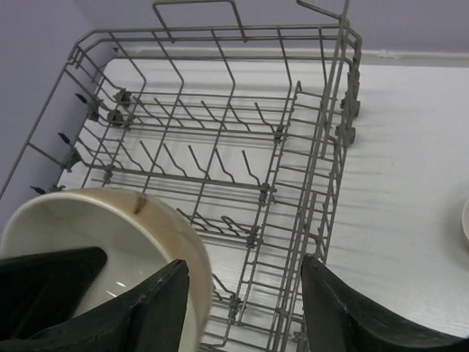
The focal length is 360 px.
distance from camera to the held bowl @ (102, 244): 22.5 centimetres.
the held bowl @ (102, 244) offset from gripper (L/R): 9.3 centimetres left.
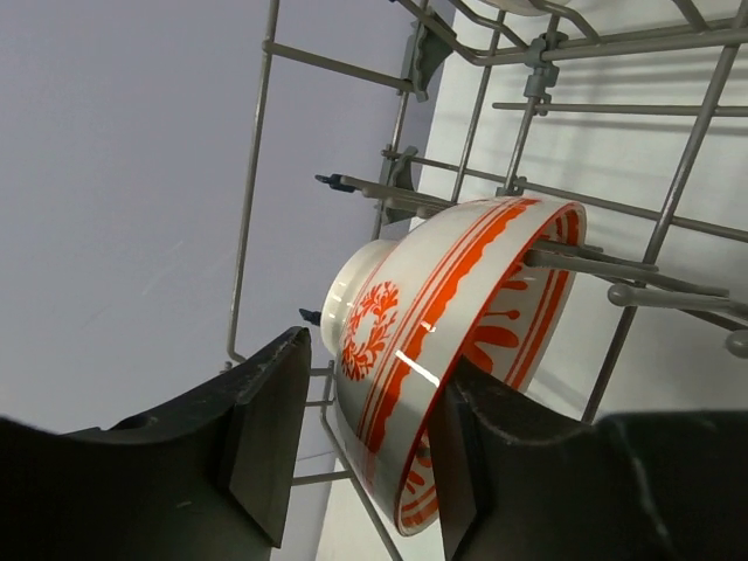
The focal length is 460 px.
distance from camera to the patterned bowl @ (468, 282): 10.7 centimetres.
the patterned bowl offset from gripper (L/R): 2.7 centimetres right.
